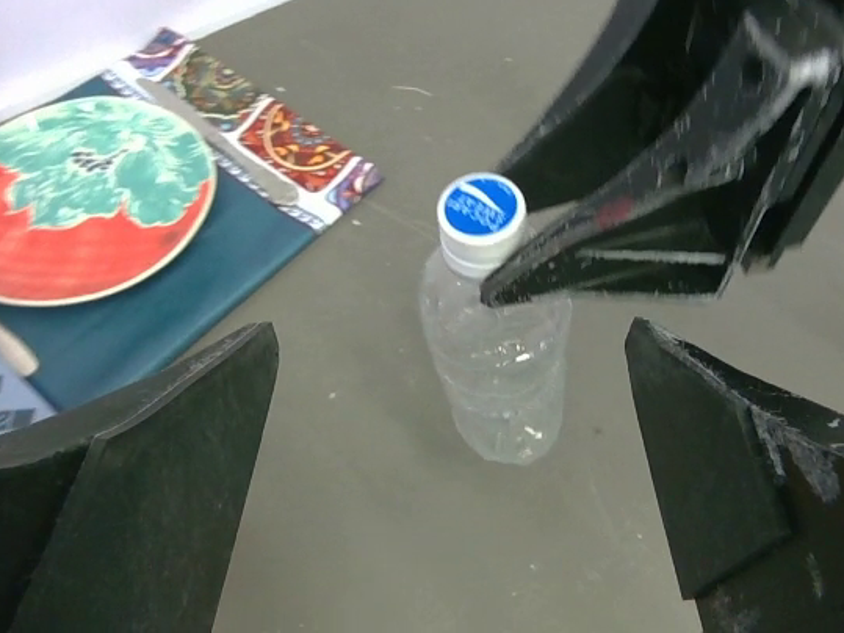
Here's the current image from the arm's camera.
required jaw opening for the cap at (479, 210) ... 26 mm
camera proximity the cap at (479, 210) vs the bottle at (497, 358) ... the cap
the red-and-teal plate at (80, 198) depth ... 522 mm
